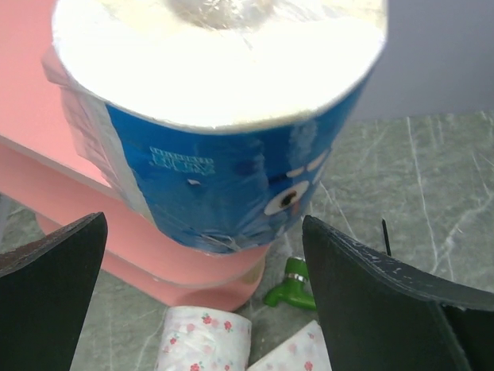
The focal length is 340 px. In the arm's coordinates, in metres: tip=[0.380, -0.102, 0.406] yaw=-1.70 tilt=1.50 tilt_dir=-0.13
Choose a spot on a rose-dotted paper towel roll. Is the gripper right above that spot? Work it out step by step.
Rose-dotted paper towel roll: pixel (205, 345)
Where the gripper would land: (203, 222)
Offset right in the image ≈ -0.003 m
Offset up in the image ≈ 0.000 m
Image right, in the arm's axes = (cos(yaw), sin(yaw)) = (cos(-1.70), sin(-1.70)) = (-0.129, -0.992)
Image up, in the arm's axes = (-sin(yaw), cos(yaw)) = (0.992, -0.129)
Move = offset right × image right + offset up × image up = -0.003 × (-0.129, -0.992) + 0.000 × (0.992, -0.129) = (0.000, 0.003) m
Target = tip + move = (0.380, -0.102) + (0.000, 0.003) = (0.380, -0.099) m
Distance to move = √(0.000² + 0.003²) = 0.003 m
Lined up (within 0.02 m)? 0.003 < 0.02, so yes
